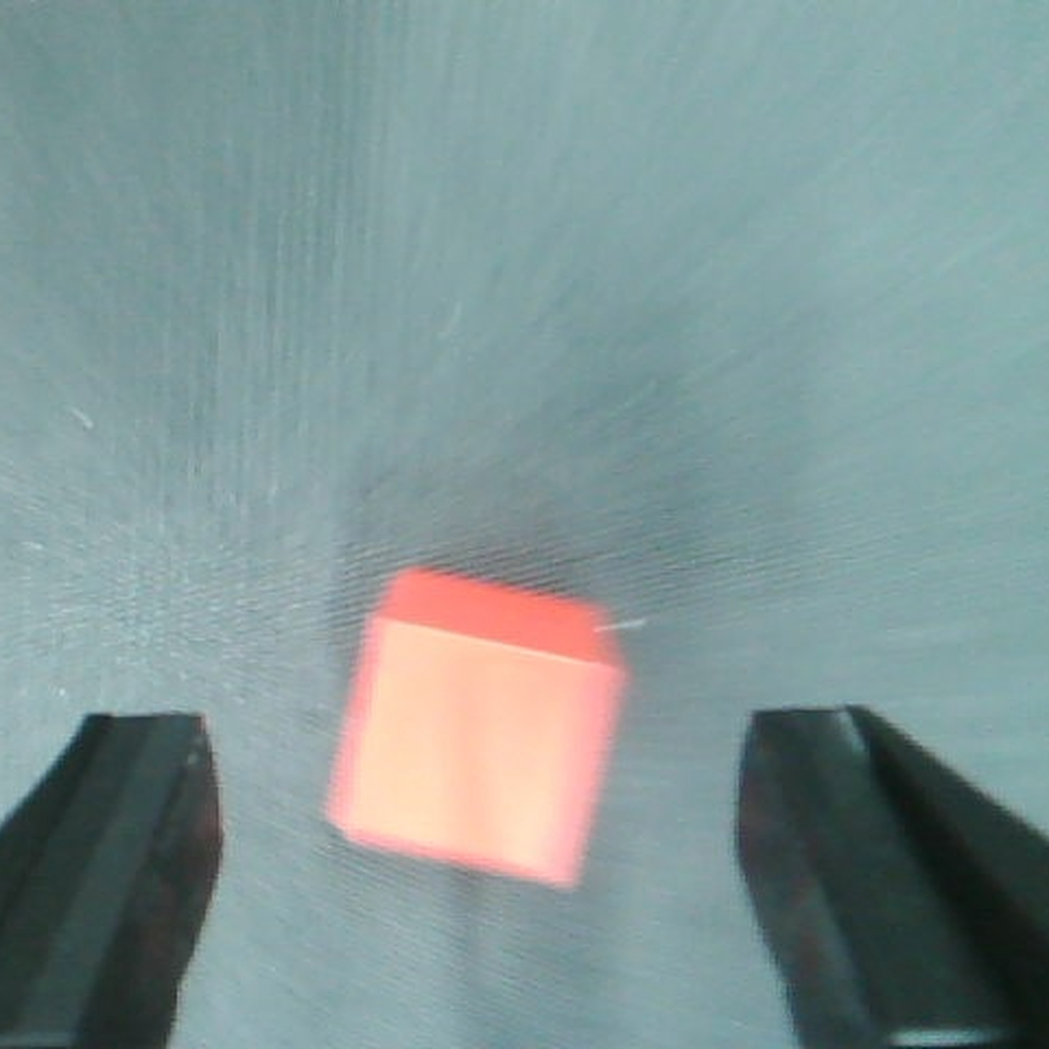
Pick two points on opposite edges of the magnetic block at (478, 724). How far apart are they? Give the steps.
Actual size ~ 4.7 cm
Edge pixels: (448, 862), (510, 587)
Size in pixels = sqrt((510 - 448)**2 + (862 - 587)**2) = 282 px
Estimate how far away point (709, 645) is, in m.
0.191
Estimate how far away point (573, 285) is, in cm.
18.3
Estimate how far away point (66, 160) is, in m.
0.184
